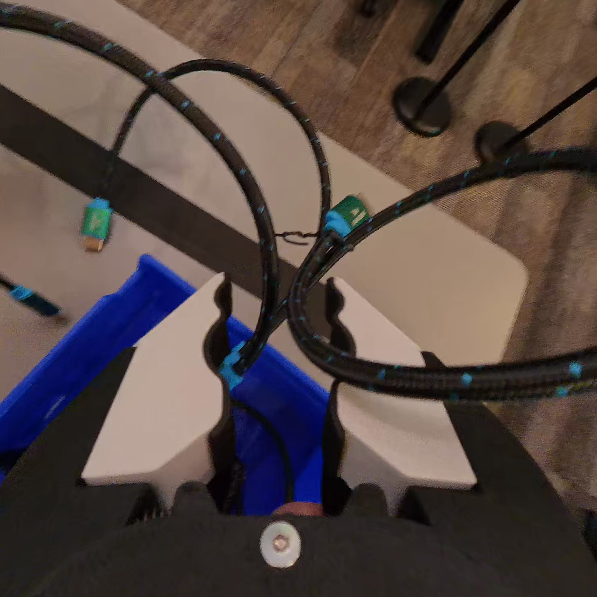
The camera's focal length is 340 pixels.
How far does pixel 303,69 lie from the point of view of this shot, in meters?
1.280 m.
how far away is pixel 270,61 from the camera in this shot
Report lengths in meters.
1.249 m.
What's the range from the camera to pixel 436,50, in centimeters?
141.4 cm.
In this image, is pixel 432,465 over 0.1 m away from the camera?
Nope.
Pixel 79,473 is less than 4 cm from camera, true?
Nope.
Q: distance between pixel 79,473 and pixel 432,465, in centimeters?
6.6 cm.
